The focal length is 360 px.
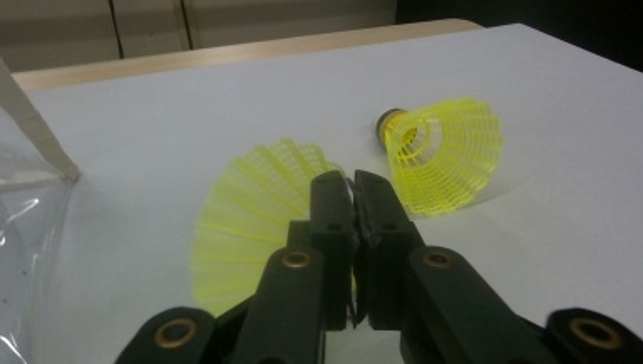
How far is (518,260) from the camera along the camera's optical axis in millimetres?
181

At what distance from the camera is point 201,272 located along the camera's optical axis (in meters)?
0.160

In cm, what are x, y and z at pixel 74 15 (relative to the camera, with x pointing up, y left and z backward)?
(53.8, 80.2, -114.4)

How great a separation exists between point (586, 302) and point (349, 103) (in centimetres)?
20.0

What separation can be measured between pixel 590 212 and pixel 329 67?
235 mm

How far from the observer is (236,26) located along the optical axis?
1403 millimetres

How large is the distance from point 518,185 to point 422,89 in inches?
5.02

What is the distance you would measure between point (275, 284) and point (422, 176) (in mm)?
171

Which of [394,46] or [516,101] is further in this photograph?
[394,46]

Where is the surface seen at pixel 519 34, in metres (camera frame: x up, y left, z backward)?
(0.172, -0.231, -0.426)

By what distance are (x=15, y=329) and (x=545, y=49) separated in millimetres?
484

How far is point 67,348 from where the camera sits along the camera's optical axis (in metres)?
0.141

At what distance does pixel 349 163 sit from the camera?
236mm

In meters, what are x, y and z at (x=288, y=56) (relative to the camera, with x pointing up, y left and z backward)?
(0.126, 0.033, -0.362)

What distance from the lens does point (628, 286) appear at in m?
0.172

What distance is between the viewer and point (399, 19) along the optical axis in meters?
1.273

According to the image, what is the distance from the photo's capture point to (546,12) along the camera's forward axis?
712 millimetres

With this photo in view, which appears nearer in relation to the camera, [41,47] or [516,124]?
[516,124]

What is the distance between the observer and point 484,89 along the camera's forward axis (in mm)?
319

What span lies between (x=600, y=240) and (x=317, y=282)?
0.194m

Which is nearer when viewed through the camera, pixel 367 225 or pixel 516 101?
pixel 367 225

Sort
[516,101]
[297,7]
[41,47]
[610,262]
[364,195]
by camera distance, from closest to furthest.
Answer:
[364,195]
[610,262]
[516,101]
[41,47]
[297,7]

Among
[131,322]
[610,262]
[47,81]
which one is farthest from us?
[47,81]
